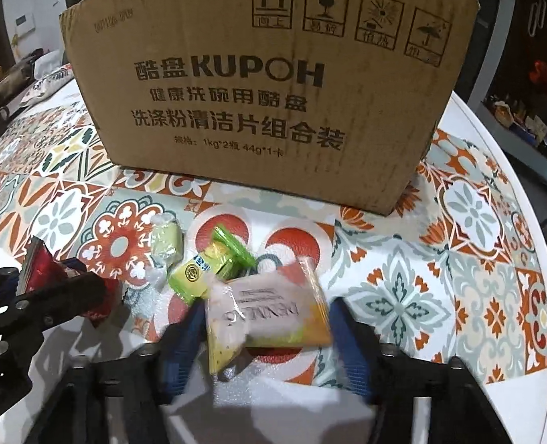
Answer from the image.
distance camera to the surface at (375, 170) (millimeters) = 131
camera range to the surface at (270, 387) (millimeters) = 101
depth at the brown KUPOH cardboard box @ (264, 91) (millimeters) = 108
